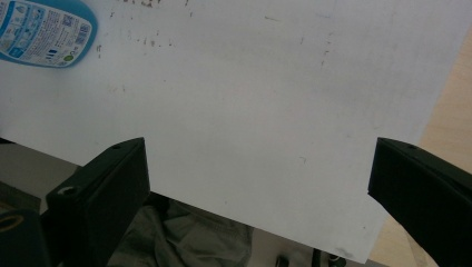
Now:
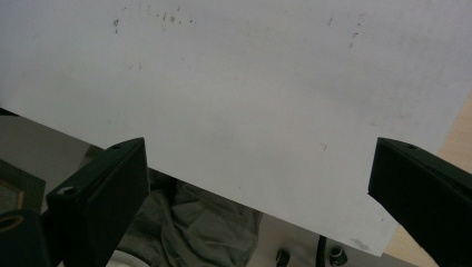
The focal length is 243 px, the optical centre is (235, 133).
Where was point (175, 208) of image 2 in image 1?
[167, 223]
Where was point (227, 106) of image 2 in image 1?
[209, 124]
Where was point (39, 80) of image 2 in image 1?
[25, 105]
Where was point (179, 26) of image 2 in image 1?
[159, 49]
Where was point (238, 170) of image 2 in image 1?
[223, 186]
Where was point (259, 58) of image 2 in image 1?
[237, 77]
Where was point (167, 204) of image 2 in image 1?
[158, 219]
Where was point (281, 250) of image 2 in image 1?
[279, 257]
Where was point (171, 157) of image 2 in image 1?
[158, 175]
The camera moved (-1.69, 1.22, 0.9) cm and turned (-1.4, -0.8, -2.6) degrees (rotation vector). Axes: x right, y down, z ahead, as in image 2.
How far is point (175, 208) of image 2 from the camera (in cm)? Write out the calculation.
In image 1: (167, 223)
Lens distortion: small
With the camera's turn undone = (167, 223) rotated by (1.4, 0.8, 2.6) degrees = (167, 213)
Parallax in x = 167 - 175 = -8 px, too small to triangulate
Depth ~ 45.3 cm
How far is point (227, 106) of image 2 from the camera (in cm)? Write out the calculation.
In image 1: (209, 124)
Lens distortion: small
With the camera's turn undone = (209, 124) rotated by (1.4, 0.8, 2.6) degrees = (213, 117)
Parallax in x = 213 - 227 = -14 px
Pixels from centre = 213 - 235 = -22 px
Depth = (focal length * move right - pixels from centre * move ahead) / parallax = (243 * (-1.69) - (-22) * 0.9) / (-14) = (-410.67 - (-19.8)) / (-14) = -390.87 / (-14) = 27.9 cm
